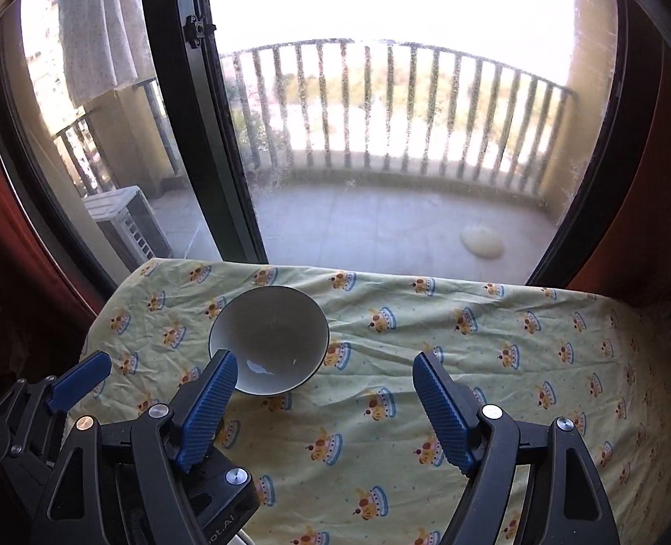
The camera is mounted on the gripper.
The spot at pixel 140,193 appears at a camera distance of 122.1 cm.
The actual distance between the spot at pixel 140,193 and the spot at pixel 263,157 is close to 119.0 cm.
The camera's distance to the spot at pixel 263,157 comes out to 50.8 cm.
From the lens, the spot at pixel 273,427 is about 27.0 cm away.
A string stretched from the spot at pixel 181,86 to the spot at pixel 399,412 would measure 55.2 cm.
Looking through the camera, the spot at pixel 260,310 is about 31.2 cm away.
